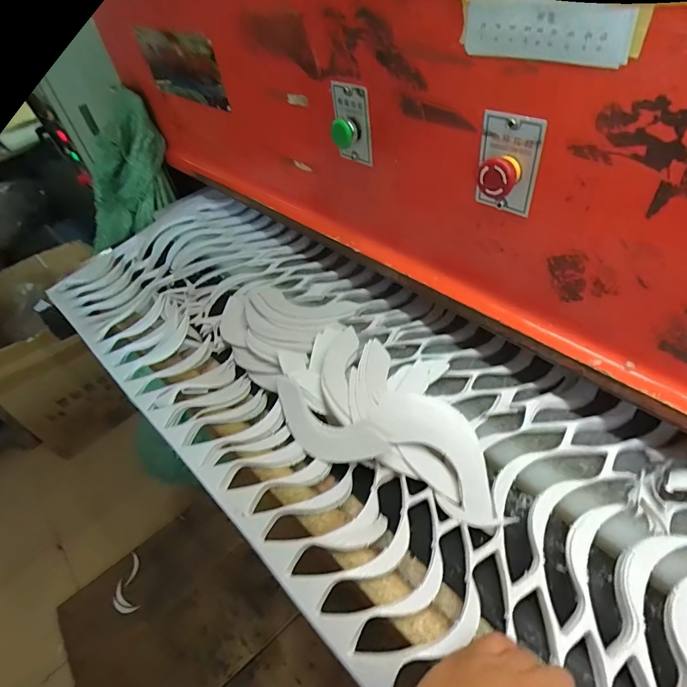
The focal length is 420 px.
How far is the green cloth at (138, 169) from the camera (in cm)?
99.4
